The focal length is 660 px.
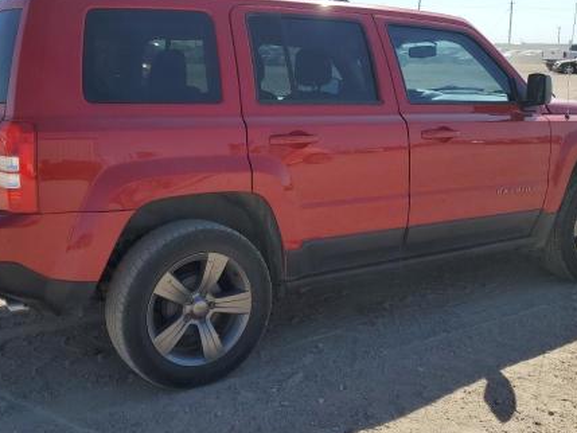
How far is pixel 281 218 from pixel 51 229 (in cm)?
114

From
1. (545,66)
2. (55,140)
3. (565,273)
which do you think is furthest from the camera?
(545,66)

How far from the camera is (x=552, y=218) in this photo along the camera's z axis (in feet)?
15.1

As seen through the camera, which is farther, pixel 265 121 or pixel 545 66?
pixel 545 66

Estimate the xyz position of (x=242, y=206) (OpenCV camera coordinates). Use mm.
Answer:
(-237, -53, 3432)

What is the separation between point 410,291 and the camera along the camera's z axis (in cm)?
468

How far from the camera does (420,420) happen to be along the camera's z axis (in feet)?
10.1

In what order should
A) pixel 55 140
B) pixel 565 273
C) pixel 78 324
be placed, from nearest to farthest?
pixel 55 140 < pixel 78 324 < pixel 565 273

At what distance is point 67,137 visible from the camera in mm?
2809

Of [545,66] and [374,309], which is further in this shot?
[545,66]

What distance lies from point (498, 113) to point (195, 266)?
2192 millimetres

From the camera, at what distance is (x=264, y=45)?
340 centimetres

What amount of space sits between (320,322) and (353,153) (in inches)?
45.4

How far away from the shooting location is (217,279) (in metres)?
3.33

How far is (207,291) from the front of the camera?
3335mm

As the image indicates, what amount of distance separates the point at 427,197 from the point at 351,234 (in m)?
0.56

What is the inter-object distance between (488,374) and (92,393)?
2.01 m

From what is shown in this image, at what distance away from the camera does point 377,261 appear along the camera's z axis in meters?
3.90

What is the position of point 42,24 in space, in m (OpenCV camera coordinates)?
(-1.07, -0.83, 2.85)

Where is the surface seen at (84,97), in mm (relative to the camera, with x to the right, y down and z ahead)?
(-899, -524, 2891)

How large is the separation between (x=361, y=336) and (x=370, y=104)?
135cm

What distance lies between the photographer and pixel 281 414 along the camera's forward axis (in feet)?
10.2

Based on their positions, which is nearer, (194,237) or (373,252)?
(194,237)
